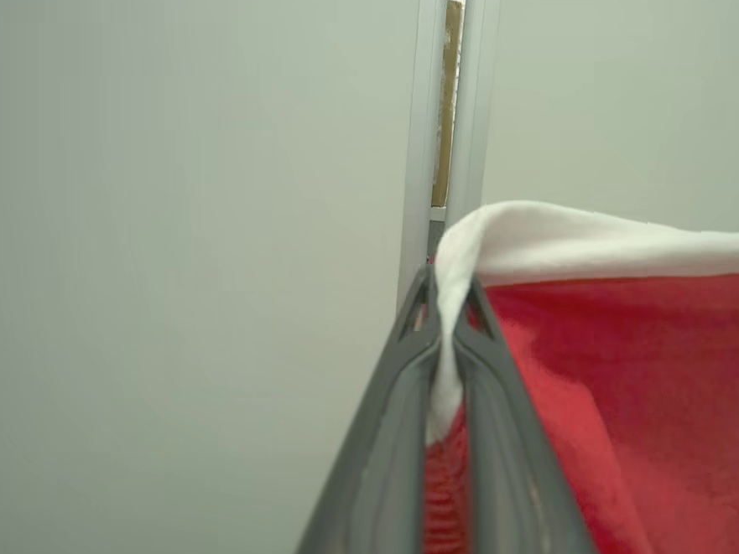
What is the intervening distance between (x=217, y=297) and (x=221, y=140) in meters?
0.157

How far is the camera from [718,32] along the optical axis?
0.490 metres

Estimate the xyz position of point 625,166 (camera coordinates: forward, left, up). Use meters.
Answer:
(0.500, -0.343, 0.149)

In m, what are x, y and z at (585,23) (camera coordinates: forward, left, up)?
(0.471, -0.274, 0.327)

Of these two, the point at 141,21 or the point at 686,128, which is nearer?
the point at 141,21

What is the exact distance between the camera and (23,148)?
0.400 metres

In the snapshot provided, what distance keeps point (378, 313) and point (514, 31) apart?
0.378 metres

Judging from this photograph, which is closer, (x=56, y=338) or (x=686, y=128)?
(x=56, y=338)

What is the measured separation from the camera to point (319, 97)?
439 mm

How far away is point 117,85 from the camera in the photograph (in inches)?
16.26

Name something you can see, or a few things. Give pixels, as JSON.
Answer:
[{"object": "garment", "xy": [718, 388]}]

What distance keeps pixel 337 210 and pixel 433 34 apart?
244 mm

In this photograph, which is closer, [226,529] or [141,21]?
[141,21]

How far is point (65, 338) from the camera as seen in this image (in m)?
0.424

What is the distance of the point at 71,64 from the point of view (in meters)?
0.409

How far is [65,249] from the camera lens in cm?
41.4

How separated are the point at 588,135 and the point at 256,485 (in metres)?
0.573

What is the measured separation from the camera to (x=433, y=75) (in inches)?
18.58
